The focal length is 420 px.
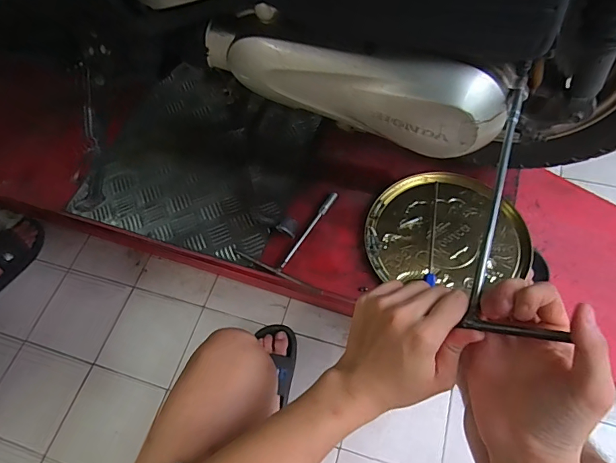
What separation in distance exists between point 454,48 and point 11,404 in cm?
116.8

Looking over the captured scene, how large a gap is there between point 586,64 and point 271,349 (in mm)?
709

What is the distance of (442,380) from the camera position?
0.332 meters

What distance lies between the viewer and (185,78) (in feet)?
3.173

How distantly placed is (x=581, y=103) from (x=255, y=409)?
489mm

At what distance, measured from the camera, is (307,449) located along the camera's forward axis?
32.8cm

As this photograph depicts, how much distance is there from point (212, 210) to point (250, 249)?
113 millimetres

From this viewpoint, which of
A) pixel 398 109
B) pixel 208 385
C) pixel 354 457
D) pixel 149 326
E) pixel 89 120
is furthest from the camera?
pixel 149 326

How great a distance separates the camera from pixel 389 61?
45.6 cm

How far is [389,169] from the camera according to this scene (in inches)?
30.58

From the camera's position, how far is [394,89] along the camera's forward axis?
47.4cm

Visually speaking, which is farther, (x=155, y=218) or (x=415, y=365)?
(x=155, y=218)

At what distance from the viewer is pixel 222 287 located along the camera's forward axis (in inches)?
41.80

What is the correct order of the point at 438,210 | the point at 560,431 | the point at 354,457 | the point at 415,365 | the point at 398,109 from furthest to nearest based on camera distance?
1. the point at 354,457
2. the point at 438,210
3. the point at 398,109
4. the point at 415,365
5. the point at 560,431

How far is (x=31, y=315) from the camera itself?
3.508 feet

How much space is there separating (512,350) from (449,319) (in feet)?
0.193

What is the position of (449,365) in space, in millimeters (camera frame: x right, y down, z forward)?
(112, 106, 330)

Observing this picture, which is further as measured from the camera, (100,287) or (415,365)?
(100,287)

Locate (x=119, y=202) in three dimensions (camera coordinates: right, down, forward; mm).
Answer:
(-363, -56, 802)

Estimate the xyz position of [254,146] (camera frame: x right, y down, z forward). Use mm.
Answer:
(-106, -169, 828)

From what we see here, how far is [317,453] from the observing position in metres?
0.331

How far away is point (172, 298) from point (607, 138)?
37.04 inches

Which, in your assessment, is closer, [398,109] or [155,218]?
[398,109]
